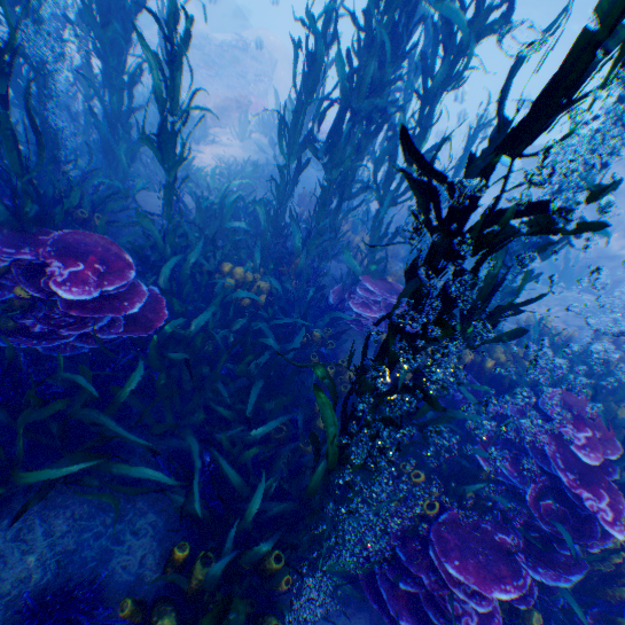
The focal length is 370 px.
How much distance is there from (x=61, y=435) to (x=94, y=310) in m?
1.20

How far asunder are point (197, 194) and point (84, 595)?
747 cm

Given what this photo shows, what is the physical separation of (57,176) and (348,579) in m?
6.60

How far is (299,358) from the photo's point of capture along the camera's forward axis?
5313 mm

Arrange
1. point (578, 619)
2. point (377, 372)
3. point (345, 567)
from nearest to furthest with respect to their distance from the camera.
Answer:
point (377, 372) → point (345, 567) → point (578, 619)

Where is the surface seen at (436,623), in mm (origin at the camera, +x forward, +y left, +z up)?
(3353, -1151, -2908)

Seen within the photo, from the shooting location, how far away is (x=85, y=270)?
11.5 ft

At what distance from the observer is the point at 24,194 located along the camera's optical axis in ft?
11.8

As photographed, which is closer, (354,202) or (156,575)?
(156,575)

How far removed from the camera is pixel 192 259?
532cm

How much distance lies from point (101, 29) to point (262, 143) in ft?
25.4

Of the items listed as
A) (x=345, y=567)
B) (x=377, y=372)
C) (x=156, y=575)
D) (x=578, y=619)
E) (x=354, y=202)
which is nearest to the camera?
(x=377, y=372)

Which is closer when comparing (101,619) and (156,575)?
(101,619)

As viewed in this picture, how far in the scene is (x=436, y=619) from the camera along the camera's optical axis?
131 inches

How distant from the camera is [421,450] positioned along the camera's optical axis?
4.70 m

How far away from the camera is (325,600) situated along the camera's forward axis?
356cm

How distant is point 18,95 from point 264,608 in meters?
8.12

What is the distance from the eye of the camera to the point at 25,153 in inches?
192

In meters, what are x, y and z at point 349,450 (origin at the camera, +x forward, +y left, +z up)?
(2.58, -0.26, -0.98)

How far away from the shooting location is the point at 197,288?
5.56 metres

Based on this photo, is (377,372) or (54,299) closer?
(377,372)

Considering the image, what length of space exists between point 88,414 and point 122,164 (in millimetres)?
5133

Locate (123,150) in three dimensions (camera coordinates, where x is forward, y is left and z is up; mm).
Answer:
(6255, 3233, 2739)
